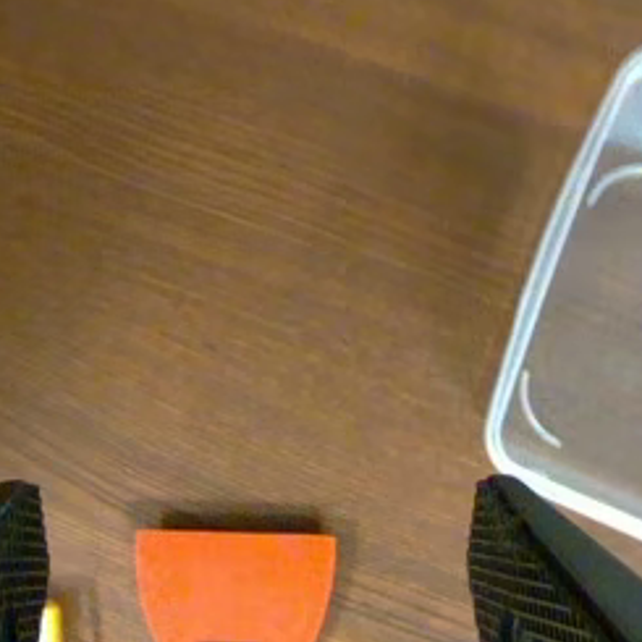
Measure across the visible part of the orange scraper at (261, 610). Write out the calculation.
Actual size ≈ 9.1 cm
Endpoints: (142, 610), (328, 610)
Apparent size = 328 - 142 = 186 px
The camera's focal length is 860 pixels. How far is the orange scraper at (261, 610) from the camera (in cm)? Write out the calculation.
Distance = focal length · actual size / apparent size = 860 · 9.1 / 186 = 42.1 cm
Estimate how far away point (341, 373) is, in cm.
43.5
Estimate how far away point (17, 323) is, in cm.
46.4
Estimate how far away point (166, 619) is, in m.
0.411
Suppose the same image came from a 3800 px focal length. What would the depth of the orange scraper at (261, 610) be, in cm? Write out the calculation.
Distance = focal length · actual size / apparent size = 3800 · 9.1 / 186 = 185.9 cm
